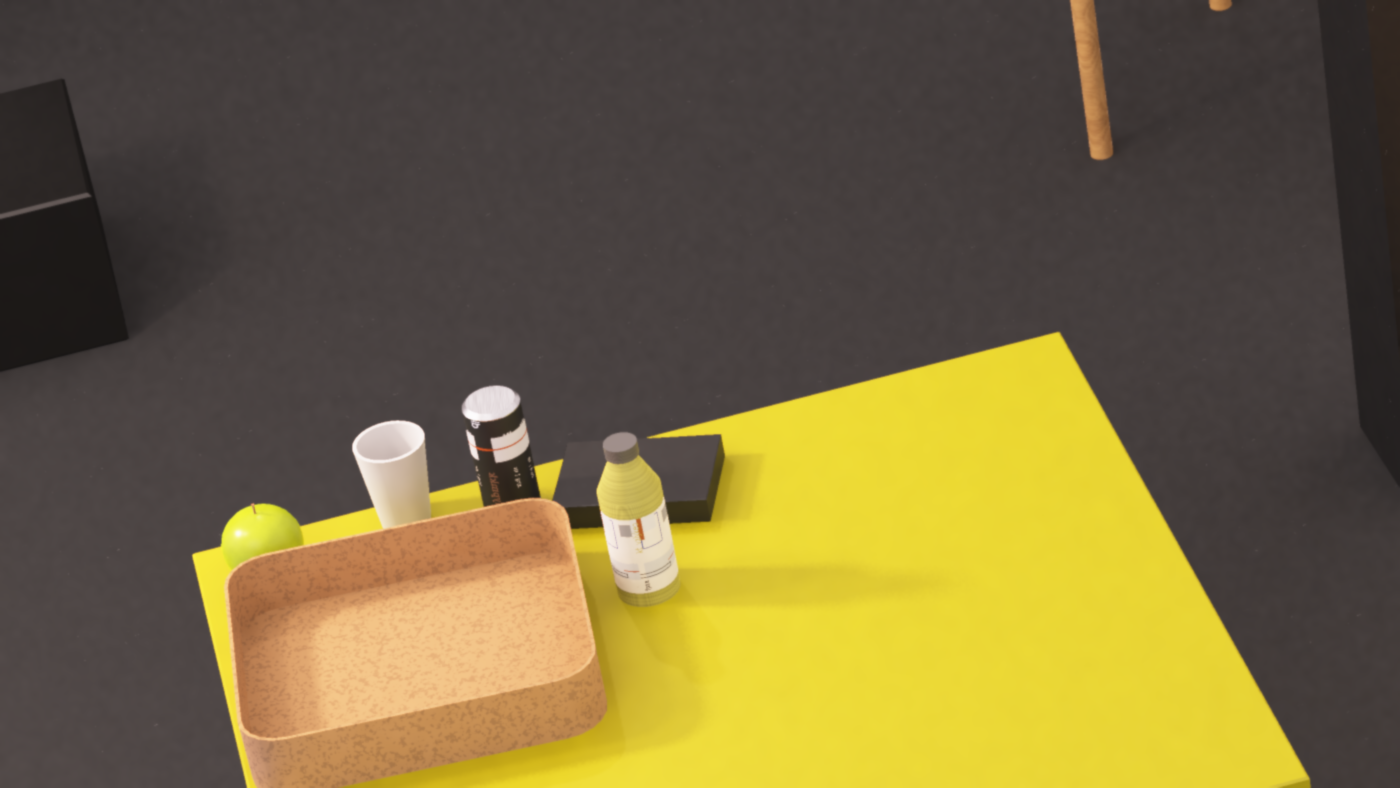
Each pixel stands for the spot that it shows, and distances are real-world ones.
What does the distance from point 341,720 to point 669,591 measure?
0.31 metres

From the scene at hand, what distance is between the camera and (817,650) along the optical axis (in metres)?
4.14

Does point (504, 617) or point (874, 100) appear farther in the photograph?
point (874, 100)

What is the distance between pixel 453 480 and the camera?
559.6cm

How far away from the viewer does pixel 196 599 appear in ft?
17.96

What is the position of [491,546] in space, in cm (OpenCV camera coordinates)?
(-18.8, 13.7, 431.7)

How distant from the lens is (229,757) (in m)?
5.21

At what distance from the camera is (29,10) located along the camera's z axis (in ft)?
22.21

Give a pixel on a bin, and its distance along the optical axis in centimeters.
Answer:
[412, 647], 423.5 centimeters

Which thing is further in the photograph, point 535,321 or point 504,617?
point 535,321

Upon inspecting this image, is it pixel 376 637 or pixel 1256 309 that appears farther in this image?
pixel 1256 309

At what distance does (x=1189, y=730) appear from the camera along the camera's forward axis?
396.7 centimetres

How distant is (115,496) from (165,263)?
524 mm

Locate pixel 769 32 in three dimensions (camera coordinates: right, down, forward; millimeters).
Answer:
(92, -481, 6376)

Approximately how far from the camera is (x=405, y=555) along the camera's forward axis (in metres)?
4.31

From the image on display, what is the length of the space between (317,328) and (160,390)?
0.695 ft

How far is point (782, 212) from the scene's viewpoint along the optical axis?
5984 millimetres

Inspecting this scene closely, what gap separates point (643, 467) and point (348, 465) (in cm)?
152.1

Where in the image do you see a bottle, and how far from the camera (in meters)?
[636,525], 4.188 meters
